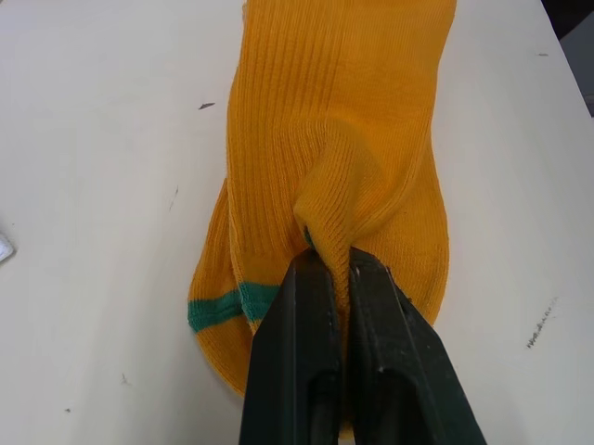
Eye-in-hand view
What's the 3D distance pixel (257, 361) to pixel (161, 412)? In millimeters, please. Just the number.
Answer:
57
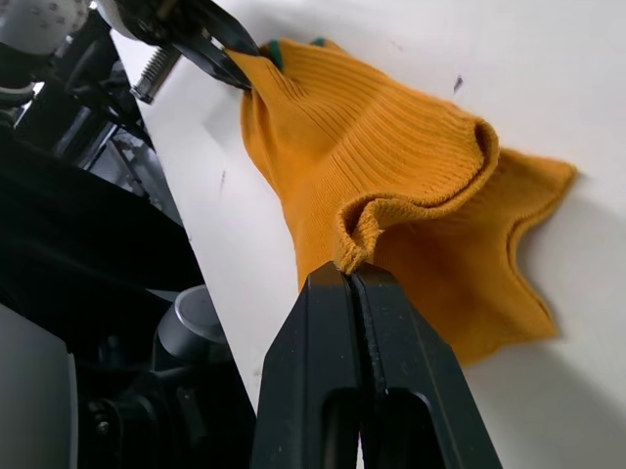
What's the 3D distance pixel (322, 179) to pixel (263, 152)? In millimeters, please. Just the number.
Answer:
50
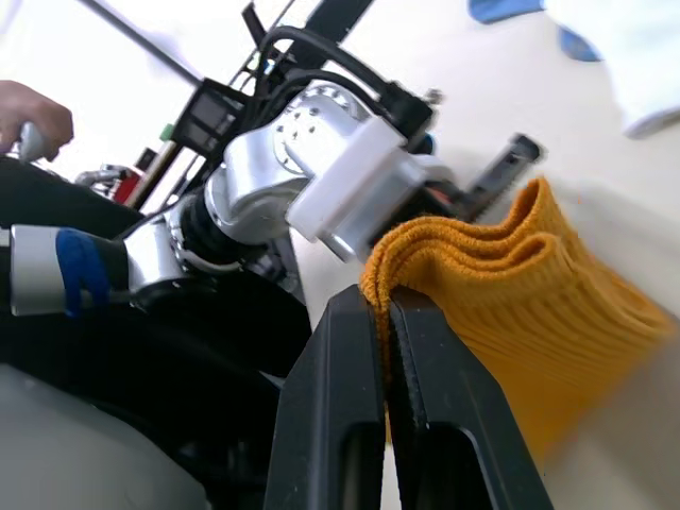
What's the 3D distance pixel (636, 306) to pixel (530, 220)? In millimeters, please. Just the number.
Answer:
77
